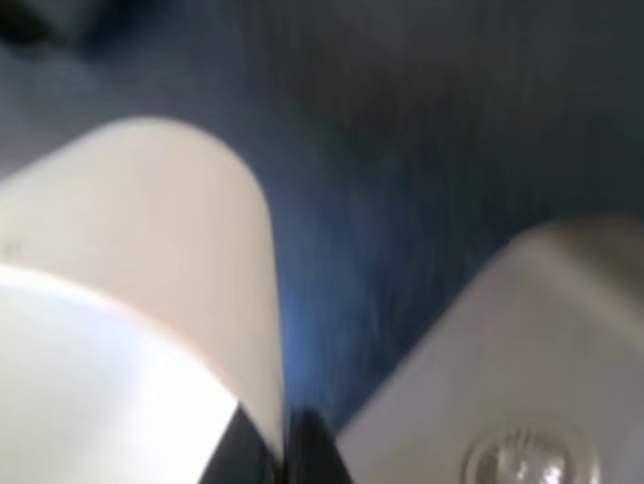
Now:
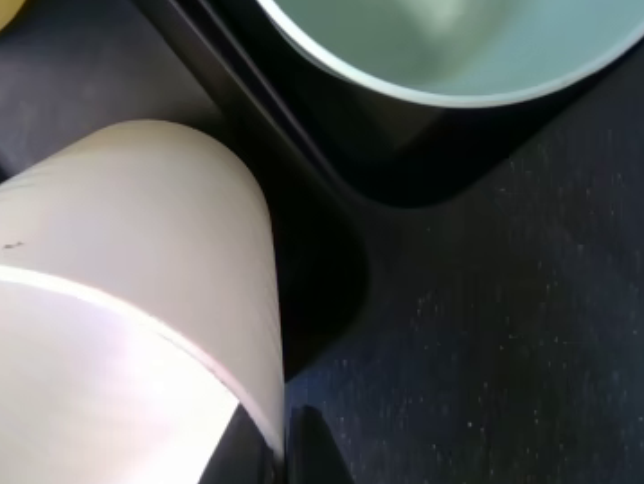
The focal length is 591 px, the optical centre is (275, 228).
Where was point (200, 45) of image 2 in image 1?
out of view
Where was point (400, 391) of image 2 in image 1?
[190, 13]
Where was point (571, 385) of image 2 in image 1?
out of view
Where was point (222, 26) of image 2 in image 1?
out of view
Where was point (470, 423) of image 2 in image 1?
[241, 27]
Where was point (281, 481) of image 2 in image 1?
on the gripper
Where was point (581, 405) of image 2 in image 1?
[311, 2]
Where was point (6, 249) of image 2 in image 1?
on the gripper
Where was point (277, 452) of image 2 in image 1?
on the gripper
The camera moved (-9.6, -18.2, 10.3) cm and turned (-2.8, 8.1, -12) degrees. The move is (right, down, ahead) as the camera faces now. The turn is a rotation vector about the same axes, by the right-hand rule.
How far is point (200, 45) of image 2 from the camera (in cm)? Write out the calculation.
In image 1: out of view, so can't triangulate
Depth ≈ 15.7 cm
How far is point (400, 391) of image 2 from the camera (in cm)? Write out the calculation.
In image 1: (190, 13)
Lens distortion: small
Corrected for the turn = (190, 13) rotated by (2.8, -8.1, 12) degrees = (153, -49)
Parallax in y = -49 - 391 = -440 px
Pixels from centre = -49 - 228 = -277 px
Depth = (focal length · move down - pixels from centre · move ahead) / parallax = (591 · (-18.2) - (-277) · 10.3) / (-440) = (-10756.2 - (-2853.1)) / (-440) = -7903.1 / (-440) = 18.0 cm
